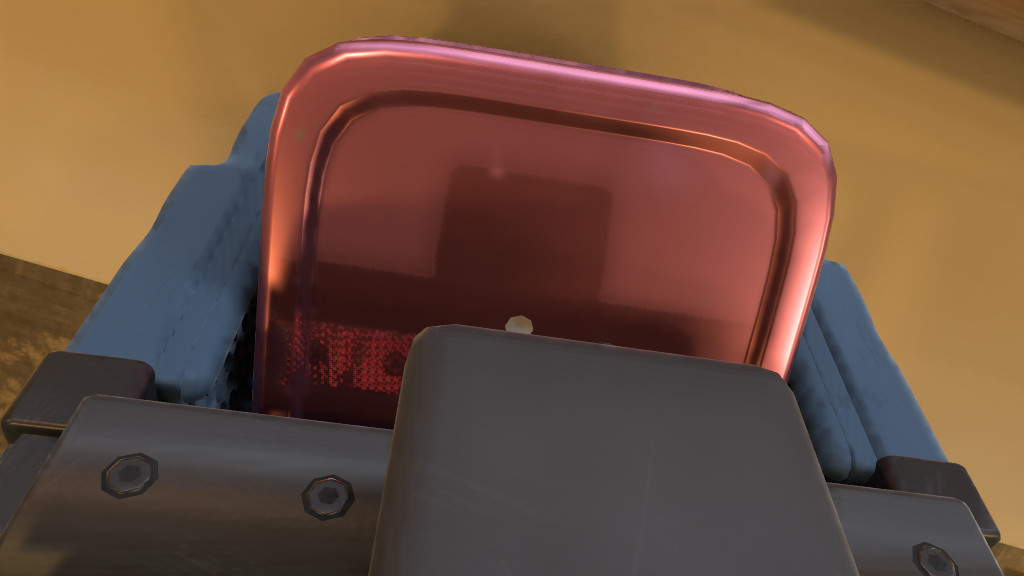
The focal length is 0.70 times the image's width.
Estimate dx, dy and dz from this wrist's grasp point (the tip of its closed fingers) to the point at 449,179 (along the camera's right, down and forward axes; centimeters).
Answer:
(-1.0, 0.7, -6.2)

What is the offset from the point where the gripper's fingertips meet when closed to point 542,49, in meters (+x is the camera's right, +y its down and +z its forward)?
(0.007, -0.046, 0.049)

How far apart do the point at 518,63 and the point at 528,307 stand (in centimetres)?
3.2

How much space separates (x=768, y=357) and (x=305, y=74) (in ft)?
0.240

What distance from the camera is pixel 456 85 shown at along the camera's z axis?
0.090 meters

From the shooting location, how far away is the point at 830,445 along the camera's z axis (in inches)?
3.89

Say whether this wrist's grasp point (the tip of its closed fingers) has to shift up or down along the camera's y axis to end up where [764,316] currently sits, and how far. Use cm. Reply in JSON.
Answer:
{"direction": "down", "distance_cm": 2.5}

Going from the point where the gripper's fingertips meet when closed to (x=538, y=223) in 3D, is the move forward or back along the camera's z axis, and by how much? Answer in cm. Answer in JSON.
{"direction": "back", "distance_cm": 6.0}

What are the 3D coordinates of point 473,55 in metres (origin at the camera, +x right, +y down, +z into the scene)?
(-0.005, -0.029, 0.089)

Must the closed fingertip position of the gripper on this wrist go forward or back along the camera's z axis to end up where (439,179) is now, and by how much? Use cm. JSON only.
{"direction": "back", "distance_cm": 6.3}

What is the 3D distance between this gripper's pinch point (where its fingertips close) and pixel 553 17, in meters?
0.073

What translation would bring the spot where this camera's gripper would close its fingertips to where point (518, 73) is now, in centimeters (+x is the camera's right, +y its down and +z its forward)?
(-0.1, -0.5, -6.7)

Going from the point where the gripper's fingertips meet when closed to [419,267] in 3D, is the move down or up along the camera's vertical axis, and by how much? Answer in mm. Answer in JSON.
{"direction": "down", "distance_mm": 19}

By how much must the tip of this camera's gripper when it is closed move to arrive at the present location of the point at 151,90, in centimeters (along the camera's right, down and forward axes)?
(-10.3, -3.4, 4.8)

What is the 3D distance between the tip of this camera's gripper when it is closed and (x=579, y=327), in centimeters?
6.2

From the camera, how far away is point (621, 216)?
9.7 centimetres

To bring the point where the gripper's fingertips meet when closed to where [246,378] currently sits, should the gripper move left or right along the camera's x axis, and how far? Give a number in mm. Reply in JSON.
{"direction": "left", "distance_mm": 44}

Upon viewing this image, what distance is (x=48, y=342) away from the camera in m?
1.251

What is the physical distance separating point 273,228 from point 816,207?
7.2 cm

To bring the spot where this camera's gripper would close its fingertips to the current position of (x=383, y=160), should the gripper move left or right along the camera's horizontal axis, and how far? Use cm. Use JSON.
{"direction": "left", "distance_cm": 1.8}
